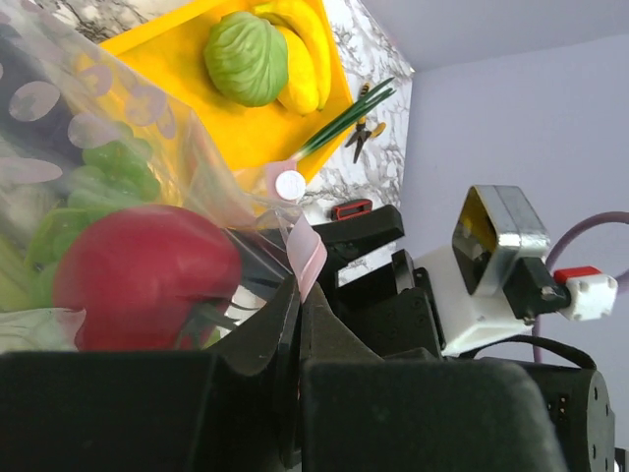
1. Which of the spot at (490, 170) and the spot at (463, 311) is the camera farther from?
The spot at (490, 170)
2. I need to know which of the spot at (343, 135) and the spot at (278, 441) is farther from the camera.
The spot at (343, 135)
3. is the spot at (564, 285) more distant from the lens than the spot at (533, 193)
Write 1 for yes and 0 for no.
0
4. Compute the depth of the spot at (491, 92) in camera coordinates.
90.0 cm
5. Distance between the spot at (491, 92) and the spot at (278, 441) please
100.3 cm
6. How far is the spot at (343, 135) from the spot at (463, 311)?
46.8 cm
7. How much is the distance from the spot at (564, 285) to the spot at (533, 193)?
76.8 cm
